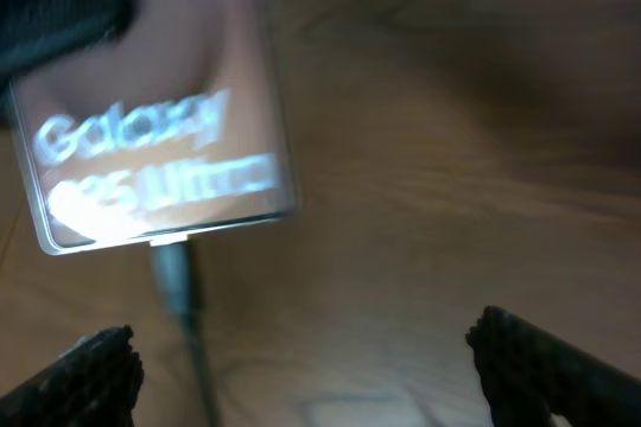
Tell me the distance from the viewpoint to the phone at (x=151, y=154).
108 millimeters.
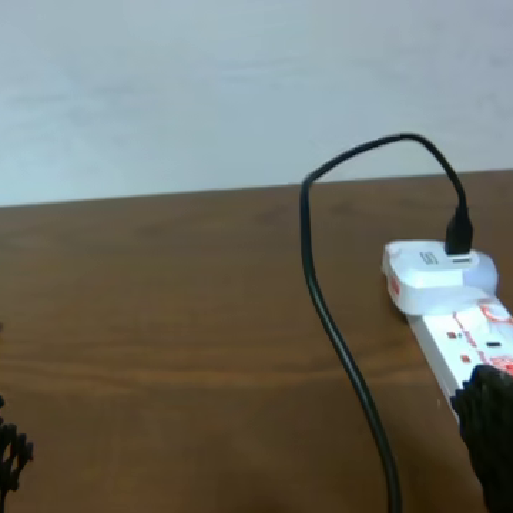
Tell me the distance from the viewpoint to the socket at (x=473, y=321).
317 millimeters.
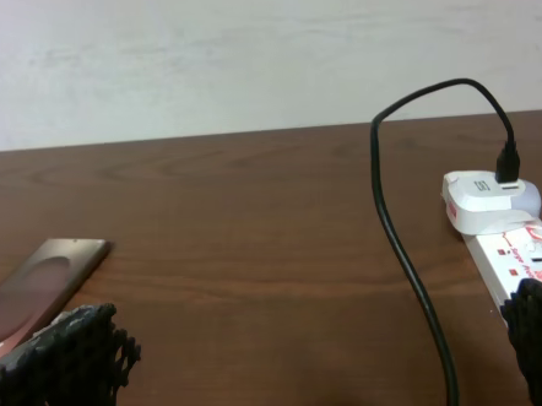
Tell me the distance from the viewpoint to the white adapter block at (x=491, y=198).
320 millimeters.
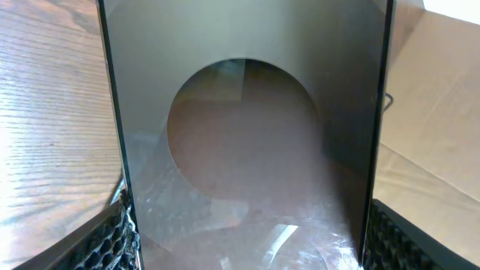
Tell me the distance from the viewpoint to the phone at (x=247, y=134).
86 millimeters.
